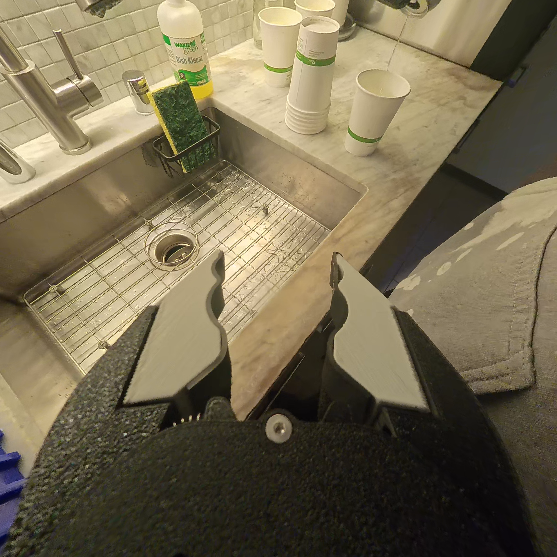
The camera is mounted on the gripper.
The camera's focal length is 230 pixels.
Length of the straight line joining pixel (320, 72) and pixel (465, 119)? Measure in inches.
15.3
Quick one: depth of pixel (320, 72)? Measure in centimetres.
40.2
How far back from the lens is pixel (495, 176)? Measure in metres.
1.568
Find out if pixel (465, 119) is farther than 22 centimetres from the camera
Yes
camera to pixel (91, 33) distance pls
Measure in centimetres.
41.7
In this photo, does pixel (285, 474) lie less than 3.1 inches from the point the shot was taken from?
Yes
